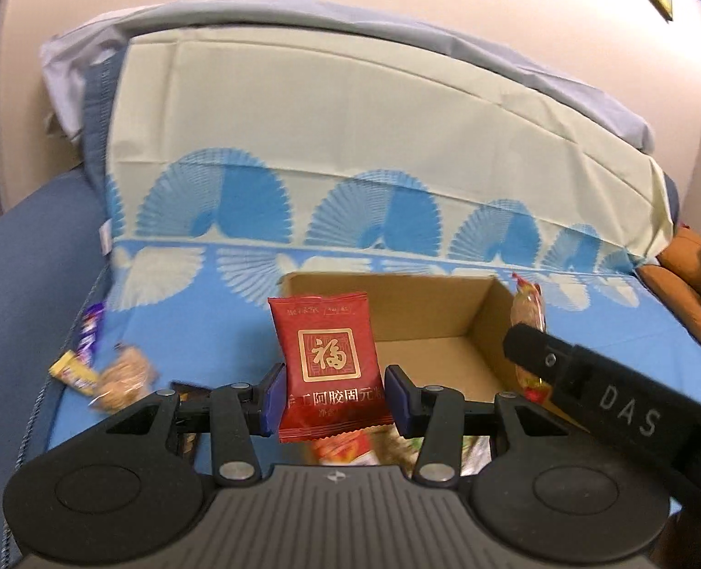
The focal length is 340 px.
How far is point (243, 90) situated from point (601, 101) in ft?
3.228

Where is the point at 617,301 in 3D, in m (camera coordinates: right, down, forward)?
(0.742, 0.044, 0.730)

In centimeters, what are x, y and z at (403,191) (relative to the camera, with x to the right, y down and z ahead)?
(9.9, -17.3, 61.4)

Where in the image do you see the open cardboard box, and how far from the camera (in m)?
[435, 314], 0.433 m

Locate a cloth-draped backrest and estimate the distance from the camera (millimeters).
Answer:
(348, 136), 549 millimeters

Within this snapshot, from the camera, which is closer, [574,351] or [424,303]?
[574,351]

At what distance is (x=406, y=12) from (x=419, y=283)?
0.621m

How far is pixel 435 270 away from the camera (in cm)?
66.3

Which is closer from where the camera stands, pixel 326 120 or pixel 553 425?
pixel 553 425

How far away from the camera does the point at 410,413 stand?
101 mm

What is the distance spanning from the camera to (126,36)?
375 mm

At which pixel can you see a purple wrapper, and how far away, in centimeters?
[90, 337], 33.9 centimeters

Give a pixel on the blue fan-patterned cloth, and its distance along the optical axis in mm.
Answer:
[202,314], 458 mm

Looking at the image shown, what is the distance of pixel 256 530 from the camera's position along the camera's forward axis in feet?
0.143

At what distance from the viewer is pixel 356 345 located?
0.528 feet

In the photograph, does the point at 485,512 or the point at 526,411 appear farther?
the point at 526,411

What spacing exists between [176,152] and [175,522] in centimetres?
56.3

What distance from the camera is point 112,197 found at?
1.467 feet

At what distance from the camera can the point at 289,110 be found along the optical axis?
19.90 inches

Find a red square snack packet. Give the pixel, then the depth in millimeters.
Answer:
(330, 364), 152 millimeters

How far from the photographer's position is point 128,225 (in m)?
0.486

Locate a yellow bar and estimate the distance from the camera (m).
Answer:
(72, 376), 0.277 m

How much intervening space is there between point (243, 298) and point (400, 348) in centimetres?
24.8
